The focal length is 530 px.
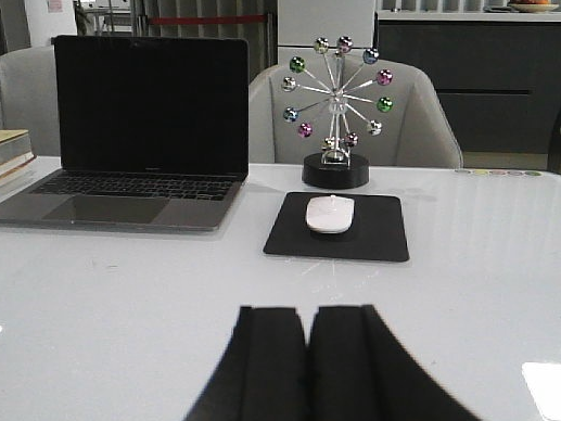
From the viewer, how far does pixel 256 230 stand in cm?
66.4

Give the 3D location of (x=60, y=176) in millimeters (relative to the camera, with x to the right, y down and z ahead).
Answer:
(-335, -52, 830)

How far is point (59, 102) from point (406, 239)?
576 mm

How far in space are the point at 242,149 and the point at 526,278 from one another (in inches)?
17.83

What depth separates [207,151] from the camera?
838 mm

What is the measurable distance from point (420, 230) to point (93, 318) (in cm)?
39.0

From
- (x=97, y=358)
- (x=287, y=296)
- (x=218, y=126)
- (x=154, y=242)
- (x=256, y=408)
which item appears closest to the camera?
(x=256, y=408)

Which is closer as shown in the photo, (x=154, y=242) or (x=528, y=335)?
(x=528, y=335)

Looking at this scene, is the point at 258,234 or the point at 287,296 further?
the point at 258,234

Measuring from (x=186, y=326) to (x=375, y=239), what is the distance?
262mm

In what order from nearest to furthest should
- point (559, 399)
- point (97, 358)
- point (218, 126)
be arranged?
point (559, 399) → point (97, 358) → point (218, 126)

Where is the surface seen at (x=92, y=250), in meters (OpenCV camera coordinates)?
(-0.212, 0.045, 0.615)

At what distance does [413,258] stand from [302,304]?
158mm

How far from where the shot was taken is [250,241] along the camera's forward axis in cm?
63.4

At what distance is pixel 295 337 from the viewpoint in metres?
0.106

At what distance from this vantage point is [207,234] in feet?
2.134

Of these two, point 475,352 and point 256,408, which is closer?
point 256,408

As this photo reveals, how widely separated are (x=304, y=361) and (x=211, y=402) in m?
0.020

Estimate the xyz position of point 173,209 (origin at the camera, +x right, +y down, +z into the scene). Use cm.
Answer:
(-14.0, -0.1, 70.1)

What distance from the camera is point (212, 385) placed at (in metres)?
0.092

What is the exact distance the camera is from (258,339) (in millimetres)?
106

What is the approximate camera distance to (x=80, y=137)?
2.812ft

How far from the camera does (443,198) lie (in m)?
0.766
